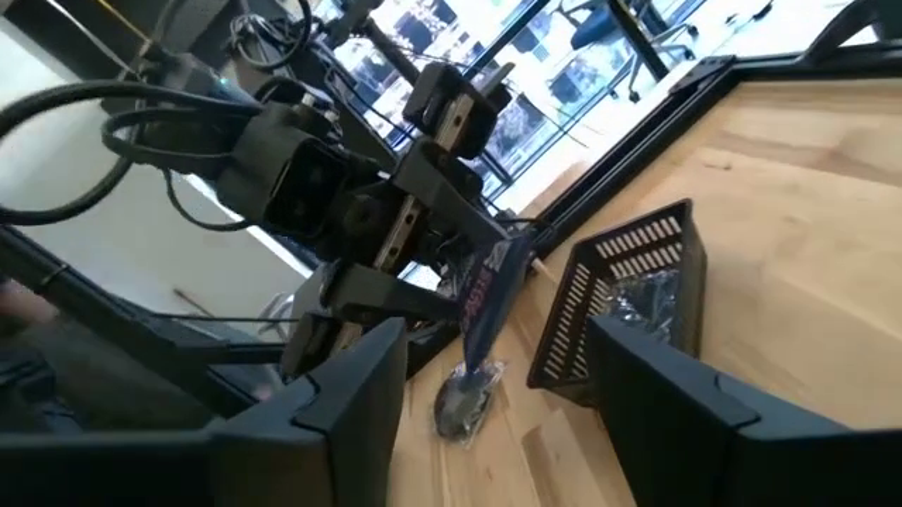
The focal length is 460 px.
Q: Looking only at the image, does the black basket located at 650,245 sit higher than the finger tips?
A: Yes.
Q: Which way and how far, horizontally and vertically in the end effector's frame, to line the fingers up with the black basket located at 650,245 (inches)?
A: Move 5.8 inches to the right and 2.8 inches down.
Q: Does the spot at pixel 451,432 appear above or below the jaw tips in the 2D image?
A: In the 2D image, the spot at pixel 451,432 is below the jaw tips.
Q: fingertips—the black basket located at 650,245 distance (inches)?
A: About 12.1 inches straight-line.
